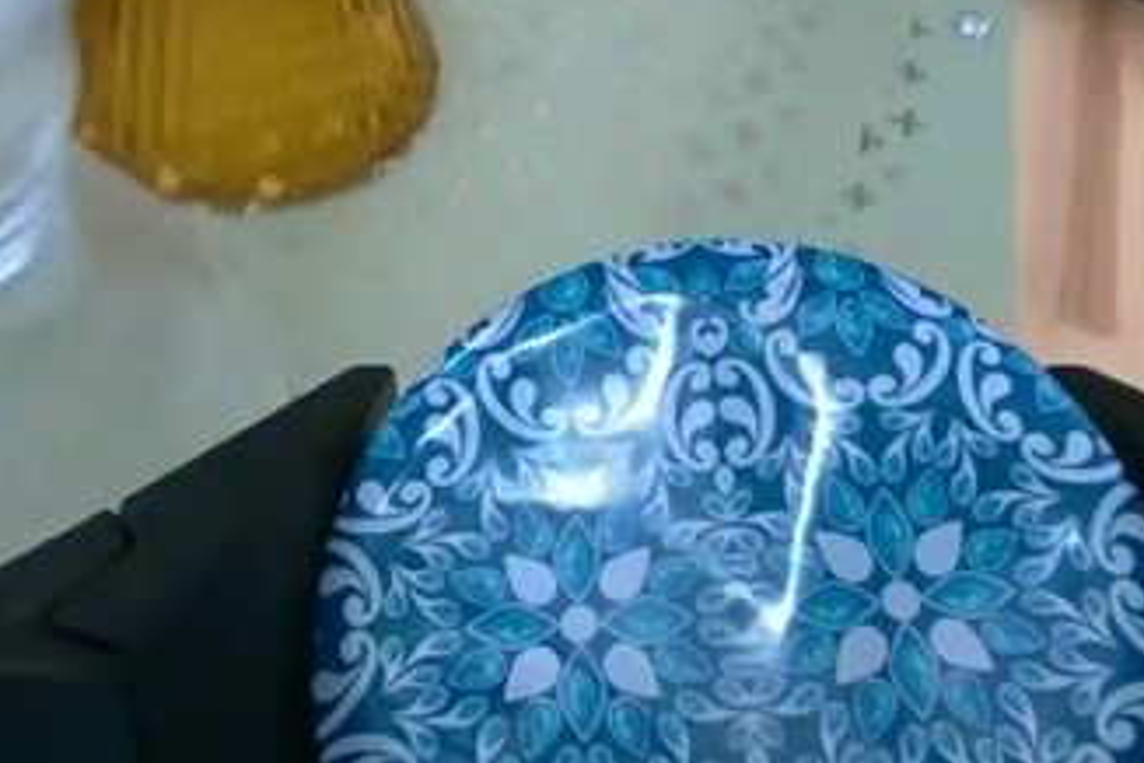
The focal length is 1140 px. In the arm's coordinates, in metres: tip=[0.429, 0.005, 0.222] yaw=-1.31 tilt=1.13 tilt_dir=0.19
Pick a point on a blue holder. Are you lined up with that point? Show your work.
Blue holder: pixel (757, 554)
Spot straight below the gripper: (725, 431)
Error right in the image ≈ -0.002 m
Error up in the image ≈ -0.021 m
Image right, in the arm's axes = (cos(yaw), sin(yaw)) = (cos(-1.31), sin(-1.31)) = (0.258, -0.966)
Image up, in the arm's axes = (-sin(yaw), cos(yaw)) = (0.966, 0.258)
Move = error right × image right + error up × image up = -0.002 × (0.258, -0.966) + (-0.021) × (0.966, 0.258) = (-0.021, -0.003) m
New position = tip + move = (0.429, 0.005) + (-0.021, -0.003) = (0.408, 0.002) m
Length of the move = √((-0.021)² + (-0.003)²) = 0.021 m
Lined up (within 0.02 m)? 0.021 ≥ 0.02, so no
